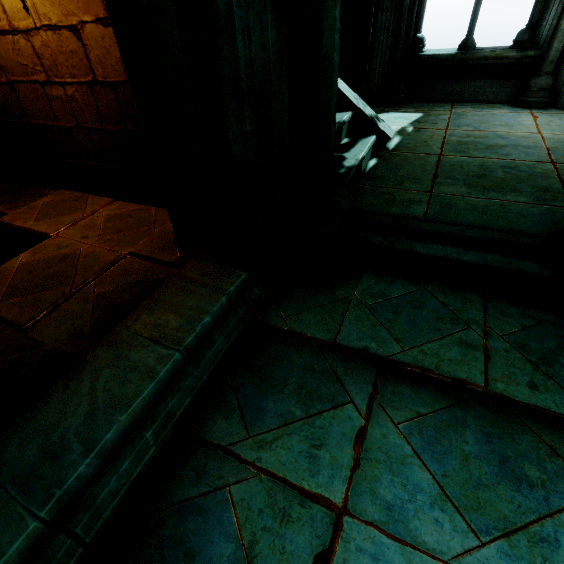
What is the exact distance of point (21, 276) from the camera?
2.47 m

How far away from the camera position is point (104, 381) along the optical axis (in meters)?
1.56

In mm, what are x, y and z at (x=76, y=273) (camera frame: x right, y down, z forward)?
(-1628, -61, 2461)

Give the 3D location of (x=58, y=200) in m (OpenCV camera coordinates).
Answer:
(-2.58, -0.93, 3.59)

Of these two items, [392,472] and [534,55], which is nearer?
[392,472]

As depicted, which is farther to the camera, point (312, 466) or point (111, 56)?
point (111, 56)

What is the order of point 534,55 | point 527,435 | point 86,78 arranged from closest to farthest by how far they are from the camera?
point 527,435 → point 86,78 → point 534,55

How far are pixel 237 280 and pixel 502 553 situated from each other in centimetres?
178

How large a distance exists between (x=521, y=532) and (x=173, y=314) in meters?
1.87

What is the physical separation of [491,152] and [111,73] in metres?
4.07

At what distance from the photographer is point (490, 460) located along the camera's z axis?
4.74ft

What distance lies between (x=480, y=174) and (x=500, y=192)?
0.44 metres

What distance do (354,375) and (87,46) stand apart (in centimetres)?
319

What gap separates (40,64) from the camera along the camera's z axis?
2845mm

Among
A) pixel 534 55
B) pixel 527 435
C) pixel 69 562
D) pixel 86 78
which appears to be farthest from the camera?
pixel 534 55

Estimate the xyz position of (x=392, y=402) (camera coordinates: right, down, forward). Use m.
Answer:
(0.57, 0.63, 1.67)

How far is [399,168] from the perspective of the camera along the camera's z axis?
12.1 feet

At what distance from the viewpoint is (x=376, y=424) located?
62.4 inches

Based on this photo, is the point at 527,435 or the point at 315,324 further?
the point at 315,324

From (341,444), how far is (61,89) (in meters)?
3.72

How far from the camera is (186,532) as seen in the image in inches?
49.7

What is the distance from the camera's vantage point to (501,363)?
179 cm

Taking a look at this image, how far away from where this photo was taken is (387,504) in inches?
52.1
